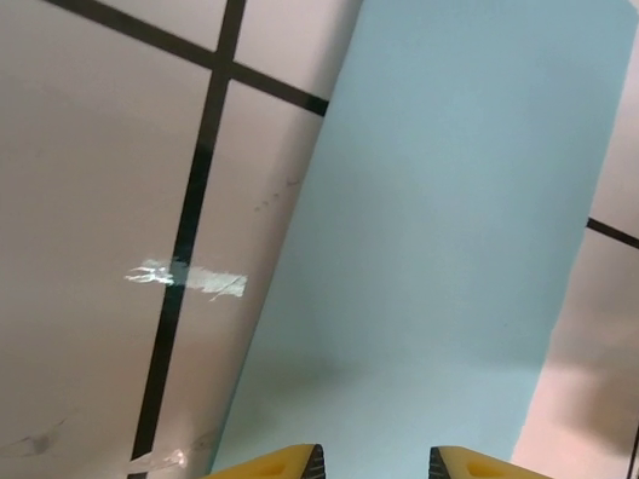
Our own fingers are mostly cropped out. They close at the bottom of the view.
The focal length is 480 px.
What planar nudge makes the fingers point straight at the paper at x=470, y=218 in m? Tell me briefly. About 0.027 m to the right and 0.030 m up.
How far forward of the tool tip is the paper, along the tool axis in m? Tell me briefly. About 0.067 m along the axis.
